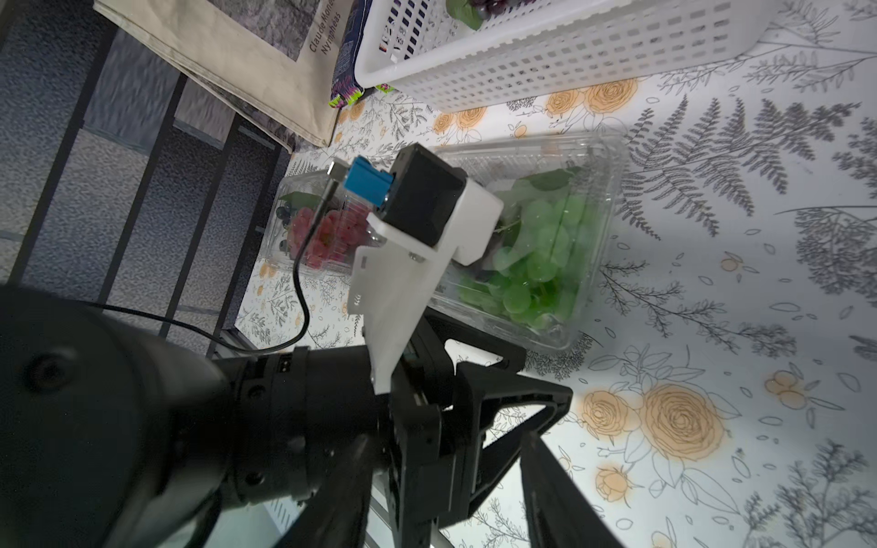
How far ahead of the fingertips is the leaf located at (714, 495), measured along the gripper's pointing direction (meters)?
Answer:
The leaf located at (714, 495): 0.038 m.
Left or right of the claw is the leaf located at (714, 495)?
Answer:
right
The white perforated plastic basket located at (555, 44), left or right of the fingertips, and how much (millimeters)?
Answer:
From here, 79 mm right.
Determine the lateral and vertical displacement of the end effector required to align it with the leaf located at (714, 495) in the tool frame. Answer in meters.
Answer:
Go 0.147 m right and 0.087 m down.
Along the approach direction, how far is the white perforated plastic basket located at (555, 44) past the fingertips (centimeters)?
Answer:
I'd say 20.5 cm.
